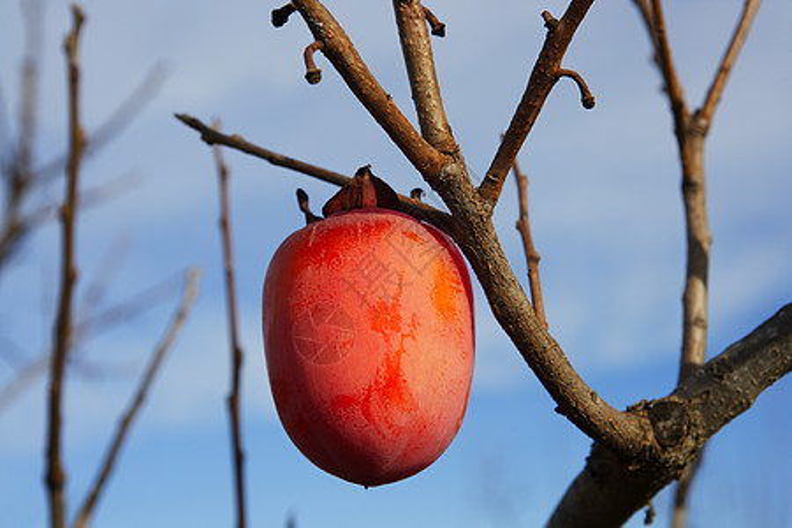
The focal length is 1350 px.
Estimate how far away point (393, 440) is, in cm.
35.5
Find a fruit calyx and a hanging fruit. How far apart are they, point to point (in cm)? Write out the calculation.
Fruit calyx: at (361, 194), depth ≈ 38.3 cm
Hanging fruit: at (368, 337), depth ≈ 34.9 cm
Gap in the image plane ≈ 3.9 cm
Depth gap = 38.3 - 34.9 = 3.4 cm
Distance = √(gap in the image plane² + depth gap²) = √(3.9² + 3.4²) = 5.2 cm
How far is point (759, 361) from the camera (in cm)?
41.5
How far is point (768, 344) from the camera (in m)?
0.415
